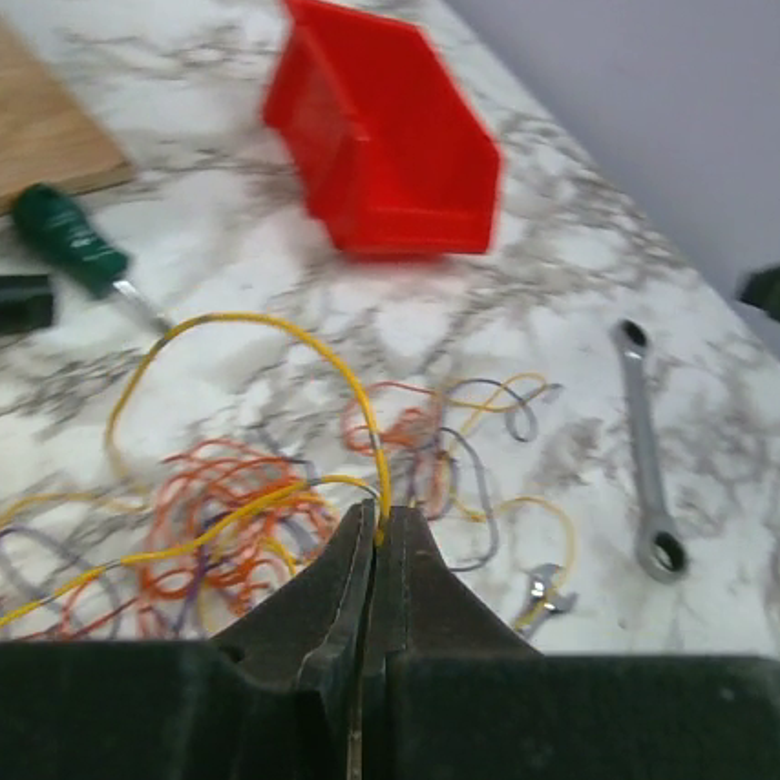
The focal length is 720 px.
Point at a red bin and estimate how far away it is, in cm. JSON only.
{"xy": [395, 158], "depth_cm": 55.7}
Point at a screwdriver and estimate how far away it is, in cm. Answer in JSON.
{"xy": [53, 225], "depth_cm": 34.4}
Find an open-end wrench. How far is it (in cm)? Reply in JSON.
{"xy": [662, 556], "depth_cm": 47.0}
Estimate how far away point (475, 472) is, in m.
0.431
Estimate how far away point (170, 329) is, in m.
0.372
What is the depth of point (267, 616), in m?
0.087
